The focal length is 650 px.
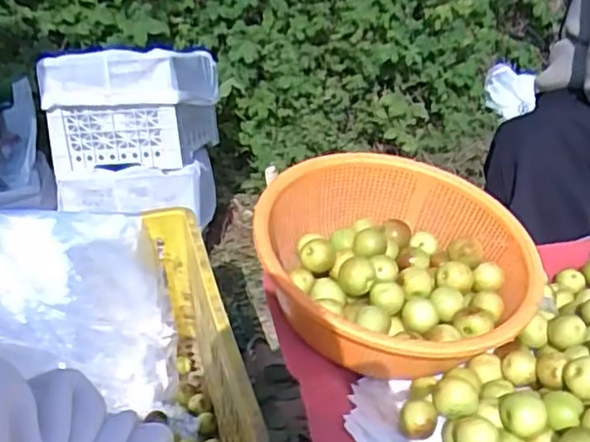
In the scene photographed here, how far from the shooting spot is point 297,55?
6.858ft

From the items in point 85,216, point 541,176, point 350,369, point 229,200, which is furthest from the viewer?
point 229,200

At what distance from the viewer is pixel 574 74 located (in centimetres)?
114.4

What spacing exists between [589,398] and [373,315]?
18.3 centimetres

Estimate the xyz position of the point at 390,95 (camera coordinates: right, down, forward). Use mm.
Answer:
(307, -404, 2086)

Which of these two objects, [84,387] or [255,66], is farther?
[255,66]

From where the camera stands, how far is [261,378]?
44.78 inches

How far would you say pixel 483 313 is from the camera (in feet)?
1.92

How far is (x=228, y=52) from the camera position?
2025mm

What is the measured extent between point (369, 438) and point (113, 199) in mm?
1009

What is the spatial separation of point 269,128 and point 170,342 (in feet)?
3.63

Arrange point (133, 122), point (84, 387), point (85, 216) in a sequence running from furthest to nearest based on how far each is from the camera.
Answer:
1. point (133, 122)
2. point (85, 216)
3. point (84, 387)

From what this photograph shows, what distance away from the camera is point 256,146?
2.10 meters

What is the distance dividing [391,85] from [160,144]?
987 millimetres

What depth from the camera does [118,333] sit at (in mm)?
1010

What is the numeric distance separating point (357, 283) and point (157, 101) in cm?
93.0

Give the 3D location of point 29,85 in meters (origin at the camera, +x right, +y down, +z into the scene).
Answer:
(-0.627, -0.320, 1.561)

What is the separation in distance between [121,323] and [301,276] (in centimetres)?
51.5

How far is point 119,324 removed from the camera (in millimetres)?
1047

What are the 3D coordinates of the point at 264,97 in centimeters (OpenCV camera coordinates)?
(-9.5, -38.6, 203.5)

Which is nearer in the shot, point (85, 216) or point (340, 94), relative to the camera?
point (85, 216)

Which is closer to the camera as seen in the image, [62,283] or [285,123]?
[62,283]

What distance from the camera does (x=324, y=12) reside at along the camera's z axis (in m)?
2.16
